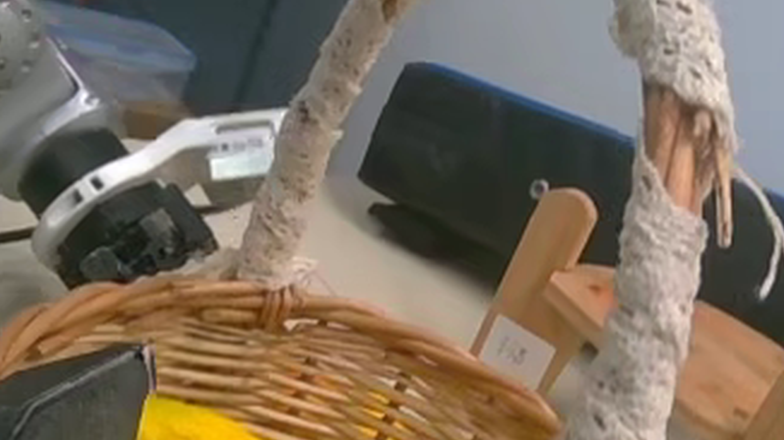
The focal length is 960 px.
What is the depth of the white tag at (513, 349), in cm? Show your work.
Actual size ≈ 3.8 cm
Edges: (488, 336), (547, 368)
Size in the image = √((547 − 488)² + (368 − 336)²) = 67 px
Distance = focal length × actual size / size in the image = 960 × 3.8 / 67 = 54.4 cm
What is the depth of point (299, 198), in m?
0.303
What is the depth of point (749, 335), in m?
0.550
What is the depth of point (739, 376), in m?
0.477
